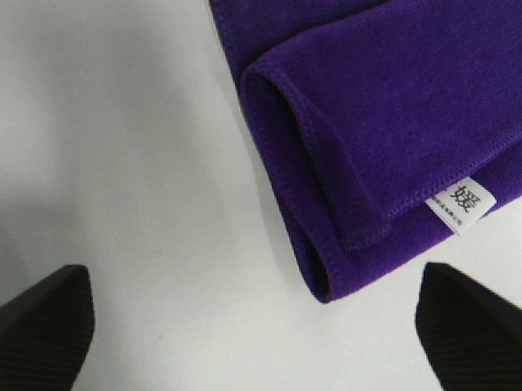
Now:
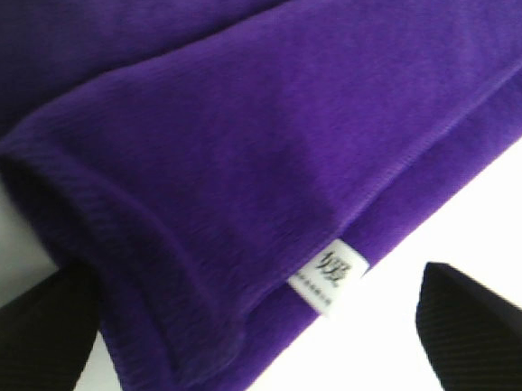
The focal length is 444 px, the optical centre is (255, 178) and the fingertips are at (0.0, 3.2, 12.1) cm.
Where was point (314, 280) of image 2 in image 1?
[449, 205]
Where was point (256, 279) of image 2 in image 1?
[402, 194]
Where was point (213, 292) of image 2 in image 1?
[370, 193]
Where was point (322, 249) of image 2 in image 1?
[457, 182]
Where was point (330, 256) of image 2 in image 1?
[463, 190]
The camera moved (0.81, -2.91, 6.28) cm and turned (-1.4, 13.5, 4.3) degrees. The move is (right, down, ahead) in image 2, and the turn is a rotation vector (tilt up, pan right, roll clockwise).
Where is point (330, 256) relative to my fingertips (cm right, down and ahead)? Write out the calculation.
Match in image 1: (463, 190)
Lens distortion: small
Without the rotation = (463, 190) rotated by (1.4, -13.5, -4.3) degrees = (346, 168)
Disparity in y = 168 - 256 = -88 px
Pixels from centre = 168 - 178 = -10 px
Depth = (focal length · move down - pixels from centre · move ahead) / disparity = (444 · (-2.91) - (-10) · 6.28) / (-88) = (-1292.04 - (-62.8)) / (-88) = -1229.24 / (-88) = 14.0 cm
Right of the camera = (x - centre x) · depth / focal length = (330 - 255) · 14.0 / 444 = 2.4 cm
Down from the camera = (y - centre y) · depth / focal length = (256 - 178) · 14.0 / 444 = 2.5 cm
From the fingertips = (right, down, depth) - fingertips = (2.4, 2.5, 14.0) - (0.0, 3.2, 12.1) = (2.4, -0.7, 1.9) cm
Between the fingers? no
